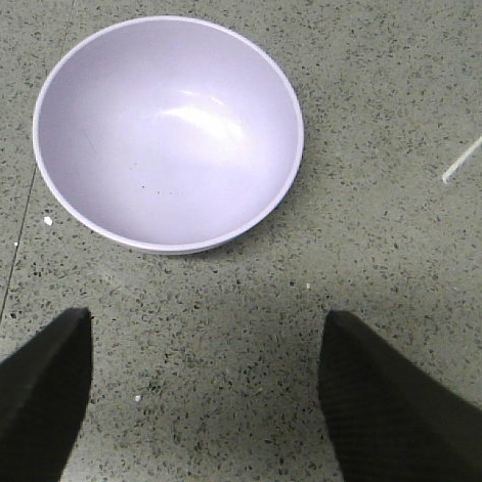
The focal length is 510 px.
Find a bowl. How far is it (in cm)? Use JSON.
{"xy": [168, 126], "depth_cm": 30.2}
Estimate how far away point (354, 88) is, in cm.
33.9
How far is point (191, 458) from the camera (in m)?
0.248
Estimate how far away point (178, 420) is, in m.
0.254
